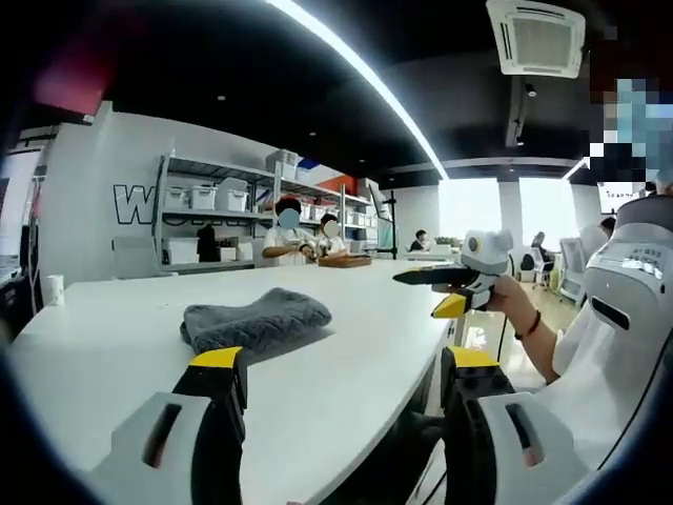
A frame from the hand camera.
<question>How much farther than the point at 162,308 is the point at 376,240 from the camera, in metres? Just the number.</question>
<answer>4.92</answer>
<question>Report the point-to-point distance between the point at 162,164 and the point at 313,408. Use metres. Just the number.</question>
<answer>3.01</answer>
<question>Estimate the real-world distance between the point at 296,307 and the point at 189,190. Use metres. Just the number.</question>
<answer>2.31</answer>
<question>Depth reading at the point at 296,307, in metres? Just the number.</question>
<answer>0.37</answer>
